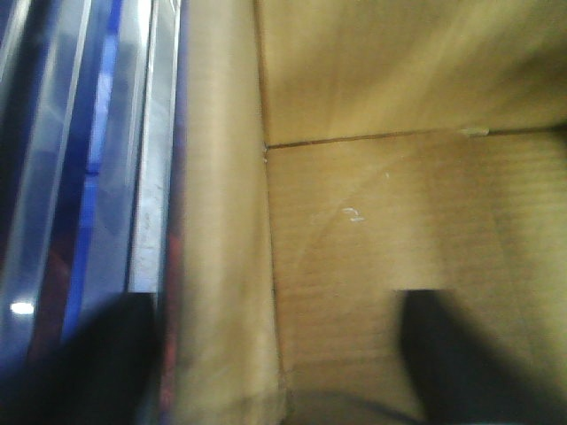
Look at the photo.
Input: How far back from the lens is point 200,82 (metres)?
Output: About 0.118 metres from the camera.
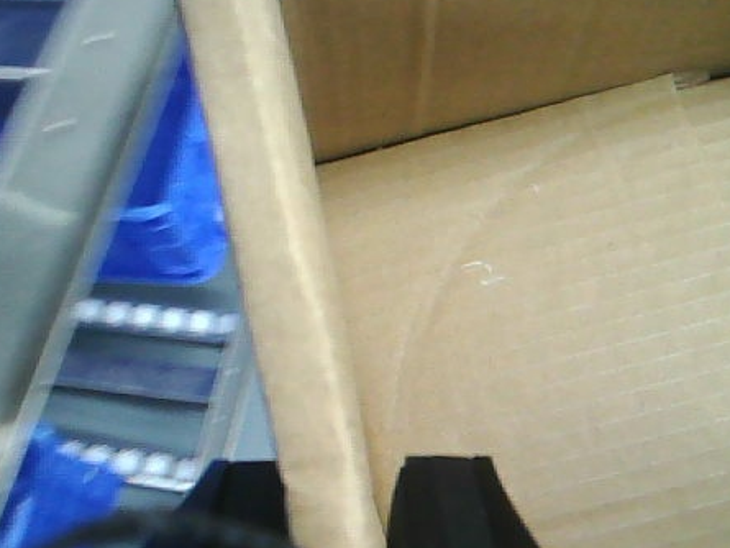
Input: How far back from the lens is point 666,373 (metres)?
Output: About 0.290 metres from the camera.
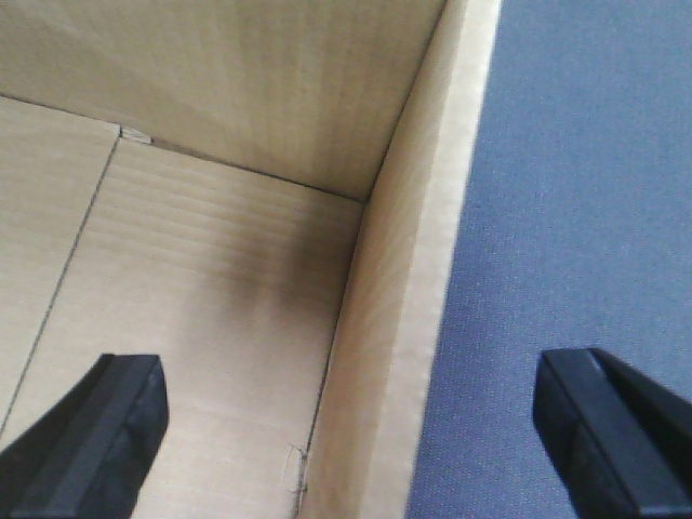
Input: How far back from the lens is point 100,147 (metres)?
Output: About 0.302 metres from the camera.
